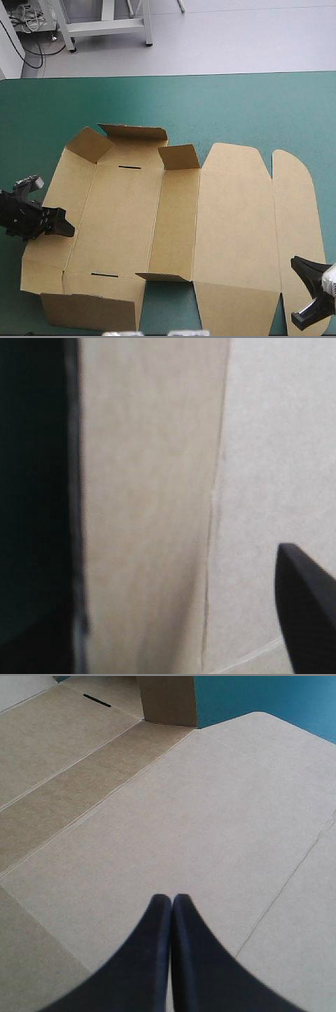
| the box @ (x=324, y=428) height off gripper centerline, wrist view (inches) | 1.2 up |
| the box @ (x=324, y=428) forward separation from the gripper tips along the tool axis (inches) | 2.8 |
